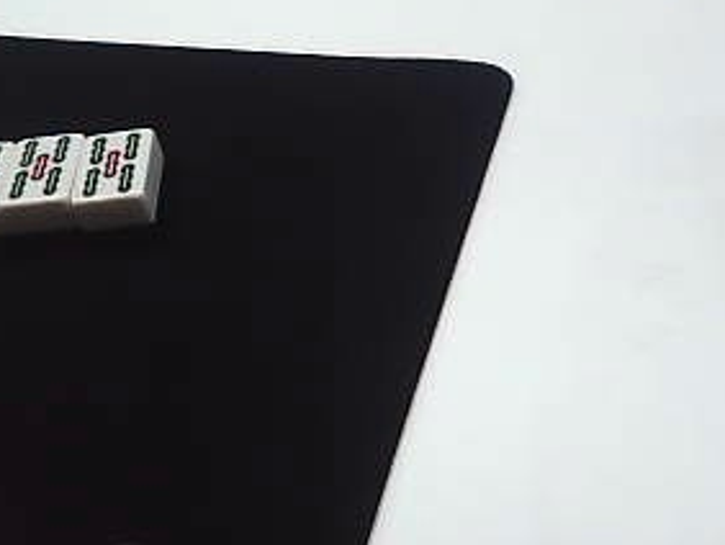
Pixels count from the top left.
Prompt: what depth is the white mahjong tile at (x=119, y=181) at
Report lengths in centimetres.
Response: Roughly 49.7 centimeters.

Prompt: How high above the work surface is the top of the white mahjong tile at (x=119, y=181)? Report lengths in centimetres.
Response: Its top is 2.6 centimeters up.

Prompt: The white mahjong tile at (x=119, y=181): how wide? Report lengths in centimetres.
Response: It's about 3.5 centimeters across.

